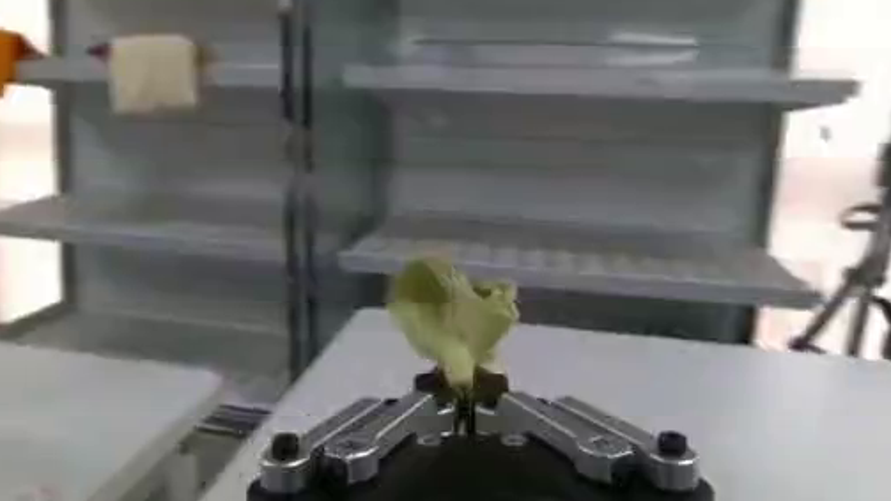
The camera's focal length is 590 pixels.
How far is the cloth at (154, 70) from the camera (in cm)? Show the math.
Real span ≈ 14.8 cm
Edges: (154, 36), (154, 110)
Apparent span = 110 - 36 = 74 px
Distance = focal length * real span / apparent span = 590 * 14.8 / 74 = 118.0 cm
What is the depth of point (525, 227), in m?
1.41
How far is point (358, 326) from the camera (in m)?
0.68
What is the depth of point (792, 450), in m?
0.47
